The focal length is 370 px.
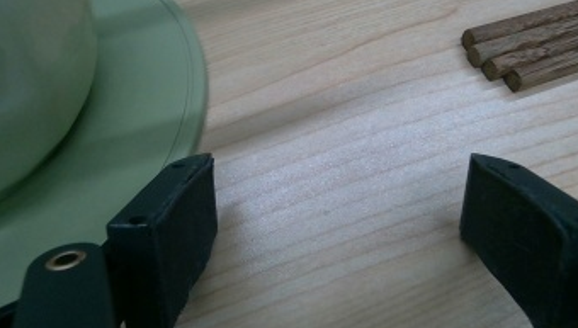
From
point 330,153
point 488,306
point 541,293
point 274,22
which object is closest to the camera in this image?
point 541,293

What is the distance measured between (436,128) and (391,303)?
0.057 m

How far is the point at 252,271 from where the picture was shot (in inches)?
3.95

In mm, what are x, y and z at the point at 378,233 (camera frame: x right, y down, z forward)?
(25, 20, 103)

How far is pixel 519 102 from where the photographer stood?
120 millimetres

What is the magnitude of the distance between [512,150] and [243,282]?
90 mm

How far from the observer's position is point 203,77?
0.417ft

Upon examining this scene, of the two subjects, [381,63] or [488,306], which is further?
[381,63]

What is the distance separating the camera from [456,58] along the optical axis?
0.426ft

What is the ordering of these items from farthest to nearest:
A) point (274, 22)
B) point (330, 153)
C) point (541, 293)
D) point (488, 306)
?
point (274, 22), point (330, 153), point (488, 306), point (541, 293)

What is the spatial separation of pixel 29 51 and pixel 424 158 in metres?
0.104

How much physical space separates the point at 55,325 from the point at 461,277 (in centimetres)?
9.0

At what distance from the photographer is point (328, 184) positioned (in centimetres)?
11.0

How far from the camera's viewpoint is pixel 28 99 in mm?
80

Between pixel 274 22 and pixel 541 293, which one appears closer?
pixel 541 293

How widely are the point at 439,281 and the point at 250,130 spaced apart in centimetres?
7.1

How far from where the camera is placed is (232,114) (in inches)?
4.87

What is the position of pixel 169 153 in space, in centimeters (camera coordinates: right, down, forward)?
(-3.7, -0.3, 11.4)

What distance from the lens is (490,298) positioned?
9.4cm

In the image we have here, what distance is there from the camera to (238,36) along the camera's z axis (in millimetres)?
140

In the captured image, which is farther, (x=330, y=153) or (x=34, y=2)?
(x=330, y=153)

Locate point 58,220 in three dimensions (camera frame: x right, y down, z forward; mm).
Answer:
(-65, 16, 106)

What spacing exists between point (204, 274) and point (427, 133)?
0.080m
